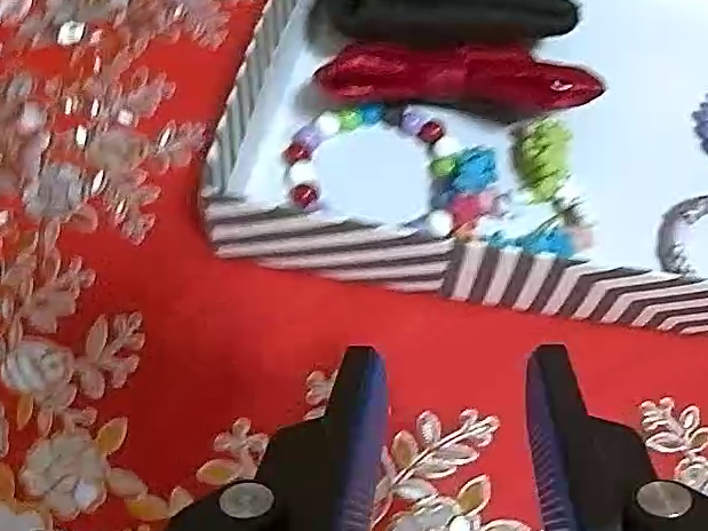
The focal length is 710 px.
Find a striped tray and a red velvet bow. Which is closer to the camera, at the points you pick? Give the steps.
Striped tray: pixel (252, 220), depth ≈ 20.9 cm
Red velvet bow: pixel (373, 71), depth ≈ 25.8 cm
Comparison: 20.9 < 25.8
Closer: striped tray
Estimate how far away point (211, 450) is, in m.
0.191
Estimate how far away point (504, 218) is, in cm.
25.8
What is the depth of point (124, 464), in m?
0.182
